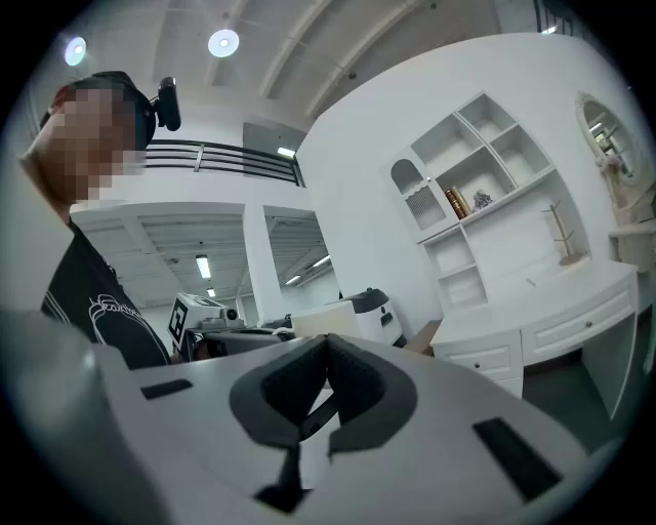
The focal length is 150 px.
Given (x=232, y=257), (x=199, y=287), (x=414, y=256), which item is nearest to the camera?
(x=414, y=256)

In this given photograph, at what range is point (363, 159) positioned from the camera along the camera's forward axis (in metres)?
1.459

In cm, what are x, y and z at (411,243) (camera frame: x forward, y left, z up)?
(120.1, -69.6, 14.1)

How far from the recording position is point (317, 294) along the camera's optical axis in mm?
5367

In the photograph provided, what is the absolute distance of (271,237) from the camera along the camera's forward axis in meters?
2.881

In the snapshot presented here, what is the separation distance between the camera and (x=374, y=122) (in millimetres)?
1273

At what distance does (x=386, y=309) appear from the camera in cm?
107.6

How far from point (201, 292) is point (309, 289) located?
12.351ft

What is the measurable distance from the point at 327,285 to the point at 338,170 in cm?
370.8

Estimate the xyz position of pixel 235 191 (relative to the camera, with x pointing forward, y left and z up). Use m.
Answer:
(1.520, 1.056, 0.785)

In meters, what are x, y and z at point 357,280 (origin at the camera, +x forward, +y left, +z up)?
(1.684, -0.319, -0.222)

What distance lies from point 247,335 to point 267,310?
4.180 ft

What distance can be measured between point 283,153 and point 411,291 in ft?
13.511

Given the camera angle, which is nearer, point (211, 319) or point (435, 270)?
point (211, 319)

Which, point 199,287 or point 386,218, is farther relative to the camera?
point 199,287

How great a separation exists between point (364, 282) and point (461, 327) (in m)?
1.075

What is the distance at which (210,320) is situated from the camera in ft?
0.581

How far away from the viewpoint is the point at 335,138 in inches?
67.80

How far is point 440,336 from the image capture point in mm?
599

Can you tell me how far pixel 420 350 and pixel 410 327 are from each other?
23.50 inches

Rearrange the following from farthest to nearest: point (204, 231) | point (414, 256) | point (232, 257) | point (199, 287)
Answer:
point (199, 287) → point (232, 257) → point (204, 231) → point (414, 256)

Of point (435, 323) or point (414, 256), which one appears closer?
point (435, 323)

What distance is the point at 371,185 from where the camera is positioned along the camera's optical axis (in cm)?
143.6
